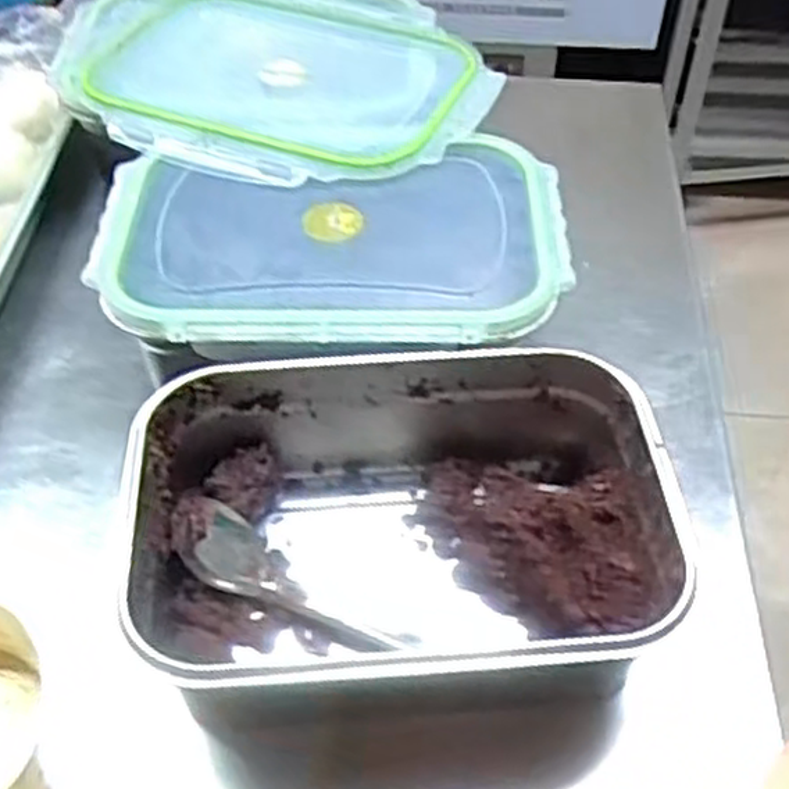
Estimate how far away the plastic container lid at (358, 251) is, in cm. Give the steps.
Edges: (84, 267), (568, 234)
Real span: about 30.7 cm
Span in the image = sqrt((568 - 84)^2 + (267 - 234)^2) = 485 px
Focal length: about 1010 px
Depth = focal length * real span / span in the image = 1010 * 30.7 / 485 = 63.9 cm
